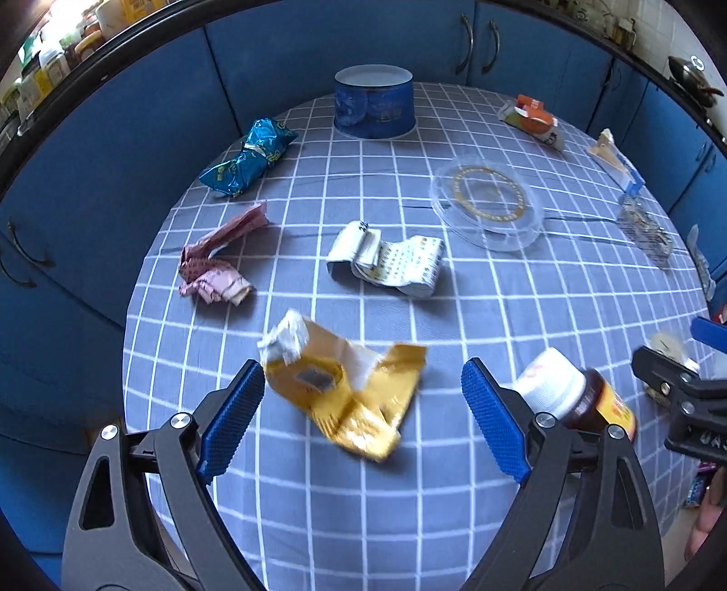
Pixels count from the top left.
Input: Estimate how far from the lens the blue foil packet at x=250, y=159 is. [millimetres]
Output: 183 millimetres.
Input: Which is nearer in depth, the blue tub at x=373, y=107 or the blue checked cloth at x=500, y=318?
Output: The blue checked cloth.
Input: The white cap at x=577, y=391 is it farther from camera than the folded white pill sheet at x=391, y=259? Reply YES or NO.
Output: NO.
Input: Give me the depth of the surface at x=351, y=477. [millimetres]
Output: 110 millimetres.
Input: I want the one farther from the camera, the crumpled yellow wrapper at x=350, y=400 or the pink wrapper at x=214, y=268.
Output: The pink wrapper.
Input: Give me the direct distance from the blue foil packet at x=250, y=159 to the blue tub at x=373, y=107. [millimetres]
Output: 106 millimetres.
